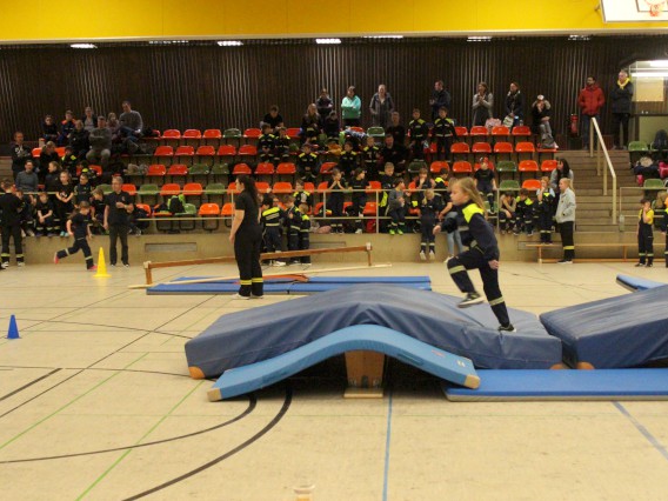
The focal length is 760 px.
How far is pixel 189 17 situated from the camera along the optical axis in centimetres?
2013

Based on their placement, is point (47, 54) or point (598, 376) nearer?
point (598, 376)

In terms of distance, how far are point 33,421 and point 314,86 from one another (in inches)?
845

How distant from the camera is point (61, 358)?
7771 millimetres

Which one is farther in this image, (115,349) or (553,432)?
(115,349)

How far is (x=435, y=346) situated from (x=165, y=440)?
235cm

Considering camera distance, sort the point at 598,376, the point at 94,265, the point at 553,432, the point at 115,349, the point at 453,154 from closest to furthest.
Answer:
the point at 553,432, the point at 598,376, the point at 115,349, the point at 94,265, the point at 453,154

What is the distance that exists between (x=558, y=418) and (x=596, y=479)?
1.17 metres

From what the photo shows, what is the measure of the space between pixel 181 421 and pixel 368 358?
1.55m

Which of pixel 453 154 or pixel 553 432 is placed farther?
pixel 453 154

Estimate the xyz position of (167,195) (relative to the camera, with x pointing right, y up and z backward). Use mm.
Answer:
(-4620, 1518, -21225)

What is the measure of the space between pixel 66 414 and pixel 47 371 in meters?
1.63

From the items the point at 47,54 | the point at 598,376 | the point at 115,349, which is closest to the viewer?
the point at 598,376

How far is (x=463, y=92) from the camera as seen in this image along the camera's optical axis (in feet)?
83.8

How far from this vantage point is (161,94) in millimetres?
26215

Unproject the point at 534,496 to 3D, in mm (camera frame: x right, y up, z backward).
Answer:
(1034, -1271, -3935)

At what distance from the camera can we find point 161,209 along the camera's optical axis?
1996 cm

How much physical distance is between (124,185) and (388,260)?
7.88 m

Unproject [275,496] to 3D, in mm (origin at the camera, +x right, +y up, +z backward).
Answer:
(-305, -1290, -4001)

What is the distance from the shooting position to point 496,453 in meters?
4.64

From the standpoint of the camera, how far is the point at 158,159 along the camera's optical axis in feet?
76.5

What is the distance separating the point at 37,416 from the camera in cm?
566

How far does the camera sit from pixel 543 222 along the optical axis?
18.0 metres
